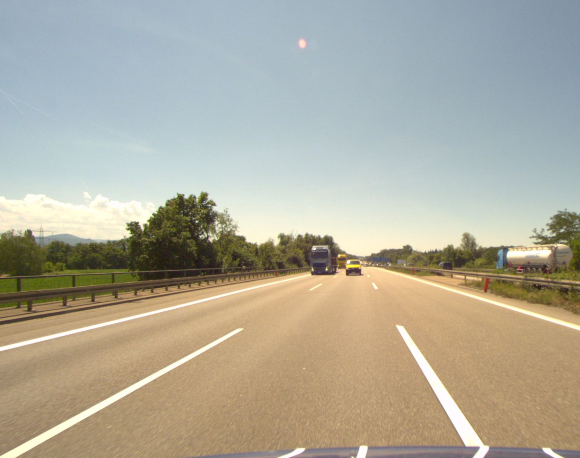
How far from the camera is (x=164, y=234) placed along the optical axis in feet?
126

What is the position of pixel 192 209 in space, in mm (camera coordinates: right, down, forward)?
(-10972, -2123, 46649)

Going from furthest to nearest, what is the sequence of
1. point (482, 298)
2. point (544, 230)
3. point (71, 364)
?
point (544, 230)
point (482, 298)
point (71, 364)

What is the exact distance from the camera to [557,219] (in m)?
48.7

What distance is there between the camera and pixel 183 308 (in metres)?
15.0

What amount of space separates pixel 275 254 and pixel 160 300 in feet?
161

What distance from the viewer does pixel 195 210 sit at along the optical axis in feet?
161

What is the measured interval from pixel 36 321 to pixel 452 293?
15509 mm

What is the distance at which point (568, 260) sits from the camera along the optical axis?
29.2 metres

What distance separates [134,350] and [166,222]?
31474 millimetres

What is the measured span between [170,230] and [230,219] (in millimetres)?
15405

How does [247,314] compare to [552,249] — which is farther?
[552,249]

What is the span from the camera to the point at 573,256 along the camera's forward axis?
29.1 metres

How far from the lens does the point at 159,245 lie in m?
38.7

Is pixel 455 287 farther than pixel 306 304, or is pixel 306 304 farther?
pixel 455 287

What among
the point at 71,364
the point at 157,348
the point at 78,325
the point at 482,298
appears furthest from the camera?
the point at 482,298

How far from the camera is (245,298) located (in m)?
17.6

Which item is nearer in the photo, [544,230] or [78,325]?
[78,325]

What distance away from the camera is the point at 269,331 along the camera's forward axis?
8970 millimetres

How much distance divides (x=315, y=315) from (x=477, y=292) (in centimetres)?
950

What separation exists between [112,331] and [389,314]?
7.41m

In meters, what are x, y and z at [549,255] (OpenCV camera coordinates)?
(26.52, 2.54, 31.94)

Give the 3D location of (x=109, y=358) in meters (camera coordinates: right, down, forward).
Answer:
(-3.18, 2.40, 7.12)
